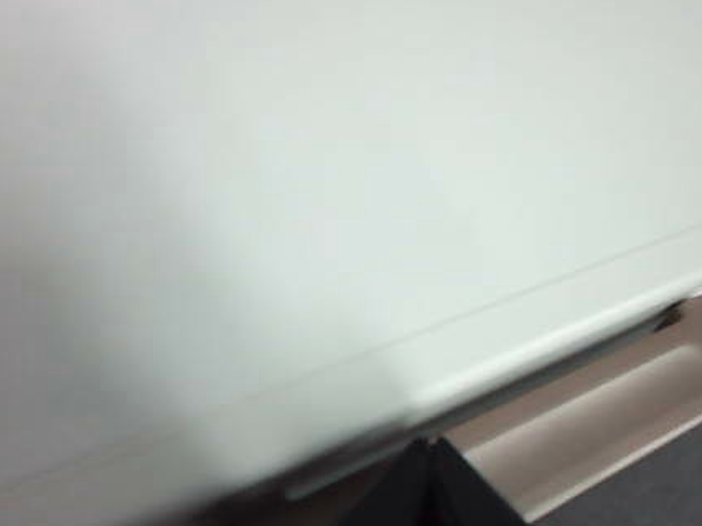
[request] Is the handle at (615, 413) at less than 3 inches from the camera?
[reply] No.
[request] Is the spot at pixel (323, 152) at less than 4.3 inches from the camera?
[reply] No.
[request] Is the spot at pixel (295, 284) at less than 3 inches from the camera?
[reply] No.
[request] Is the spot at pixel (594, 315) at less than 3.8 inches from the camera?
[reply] No.
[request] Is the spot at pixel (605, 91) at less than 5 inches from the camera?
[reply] No.
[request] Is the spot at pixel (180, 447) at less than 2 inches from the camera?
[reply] No.
